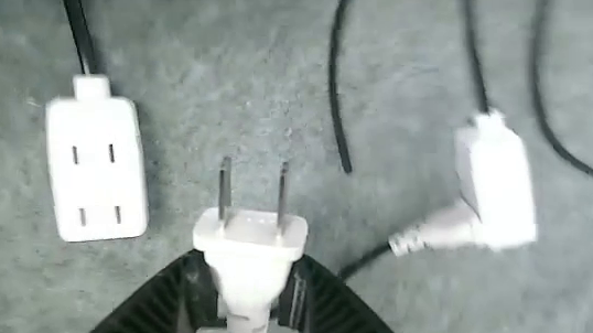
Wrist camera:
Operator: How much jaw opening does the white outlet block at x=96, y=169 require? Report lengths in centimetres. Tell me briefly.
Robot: The white outlet block at x=96, y=169 is roughly 3 centimetres across.
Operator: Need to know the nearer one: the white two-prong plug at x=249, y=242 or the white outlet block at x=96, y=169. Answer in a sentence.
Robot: Checking the white two-prong plug at x=249, y=242 against the white outlet block at x=96, y=169, the one with less depth is the white two-prong plug.
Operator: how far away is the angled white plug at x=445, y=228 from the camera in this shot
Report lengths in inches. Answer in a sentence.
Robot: The z-distance from the camera to the angled white plug at x=445, y=228 is 9 inches.
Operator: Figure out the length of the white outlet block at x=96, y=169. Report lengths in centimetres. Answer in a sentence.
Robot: The length of the white outlet block at x=96, y=169 is about 6 centimetres.
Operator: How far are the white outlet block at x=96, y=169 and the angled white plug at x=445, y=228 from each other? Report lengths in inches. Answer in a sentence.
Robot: Measured point to point, the white outlet block at x=96, y=169 and the angled white plug at x=445, y=228 are 6 inches apart.
